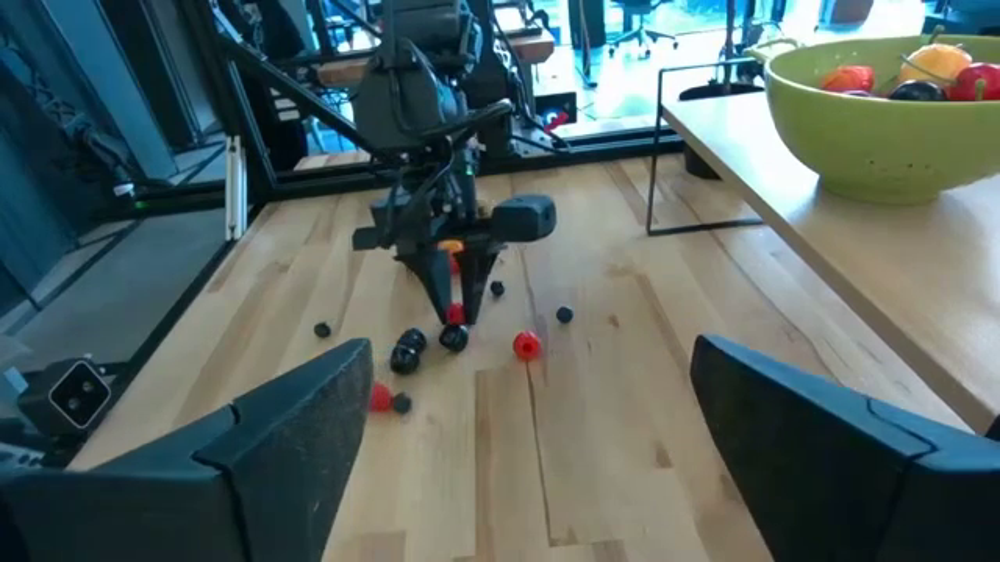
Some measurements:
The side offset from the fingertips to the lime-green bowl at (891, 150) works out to 18 cm to the right.
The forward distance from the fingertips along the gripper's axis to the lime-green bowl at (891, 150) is 16 cm.
